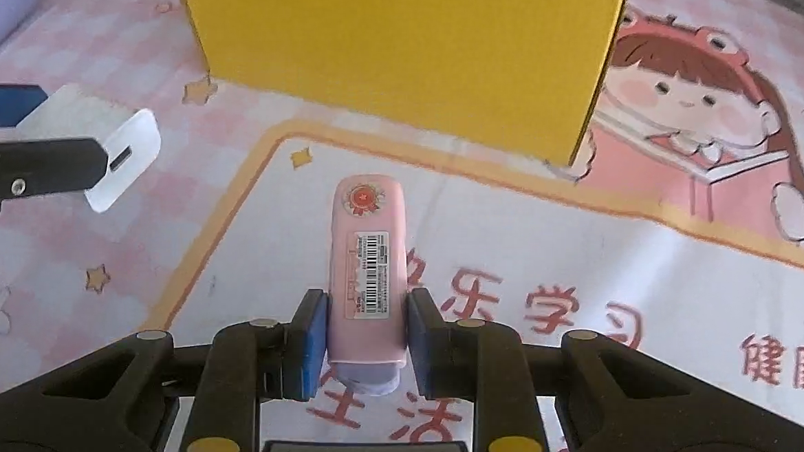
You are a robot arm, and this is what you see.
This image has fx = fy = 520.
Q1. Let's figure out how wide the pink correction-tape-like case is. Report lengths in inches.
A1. 0.9

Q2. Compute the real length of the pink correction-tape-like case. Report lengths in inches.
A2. 2.7

